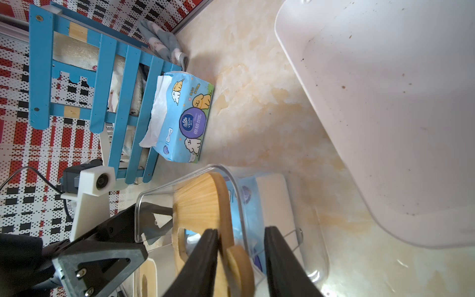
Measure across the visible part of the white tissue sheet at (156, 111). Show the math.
Physical size ~ 12.7 cm
Opposite edges: (147, 147), (167, 75)
Size in pixels = sqrt((167 - 147)**2 + (147 - 75)**2) = 75 px
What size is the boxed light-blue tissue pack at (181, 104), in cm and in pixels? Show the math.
Physical size ~ 13.4 cm
Opposite edges: (167, 159), (190, 74)
Size in pixels = sqrt((190 - 167)**2 + (159 - 74)**2) = 88 px
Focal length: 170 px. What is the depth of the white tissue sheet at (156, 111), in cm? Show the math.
Depth = focal length * physical size / size in pixels = 170 * 12.7 / 75 = 28.8 cm
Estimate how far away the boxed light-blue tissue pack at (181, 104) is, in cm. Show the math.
Depth = focal length * physical size / size in pixels = 170 * 13.4 / 88 = 25.9 cm
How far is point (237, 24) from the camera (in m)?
0.271
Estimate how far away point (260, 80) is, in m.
0.230
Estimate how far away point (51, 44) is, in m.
0.238
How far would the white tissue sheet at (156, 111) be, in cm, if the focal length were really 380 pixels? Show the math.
Depth = focal length * physical size / size in pixels = 380 * 12.7 / 75 = 64.3 cm
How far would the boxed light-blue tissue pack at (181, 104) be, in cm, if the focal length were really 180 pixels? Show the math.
Depth = focal length * physical size / size in pixels = 180 * 13.4 / 88 = 27.4 cm
